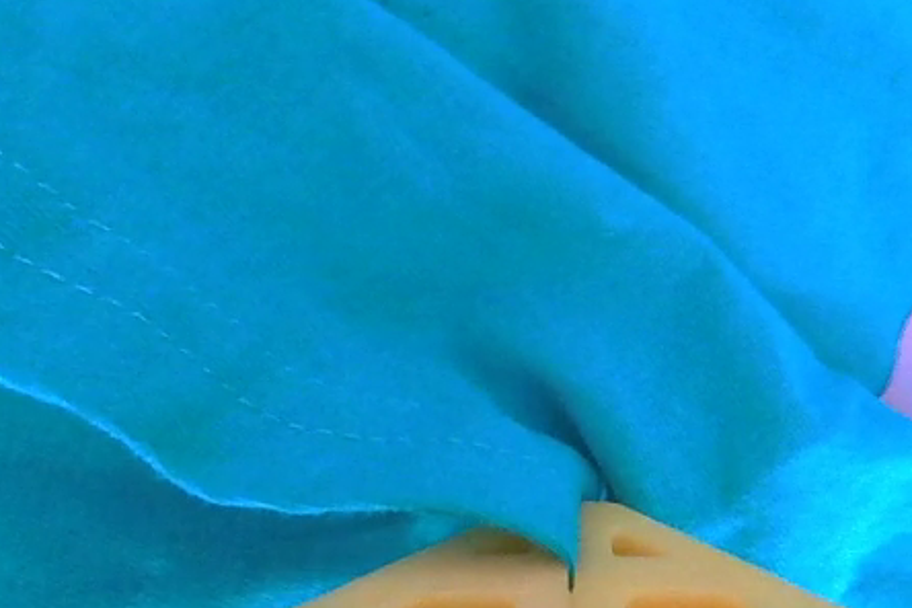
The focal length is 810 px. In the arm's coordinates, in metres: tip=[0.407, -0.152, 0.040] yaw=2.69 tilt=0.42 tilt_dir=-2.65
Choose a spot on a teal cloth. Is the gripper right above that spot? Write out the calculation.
Teal cloth: pixel (413, 150)
Going straight down, the gripper lands at: (536, 493)
Error right in the image ≈ -0.016 m
Error up in the image ≈ 0.045 m
Image right, in the arm's axes = (cos(yaw), sin(yaw)) = (cos(2.69), sin(2.69)) = (-0.900, 0.436)
Image up, in the arm's axes = (-sin(yaw), cos(yaw)) = (-0.436, -0.900)
Move = error right × image right + error up × image up = -0.016 × (-0.900, 0.436) + 0.045 × (-0.436, -0.900) = (-0.005, -0.047) m
New position = tip + move = (0.407, -0.152) + (-0.005, -0.047) = (0.402, -0.199) m
Length of the move = √((-0.005)² + (-0.047)²) = 0.047 m
Lined up (within 0.02 m)? 0.047 ≥ 0.02, so no
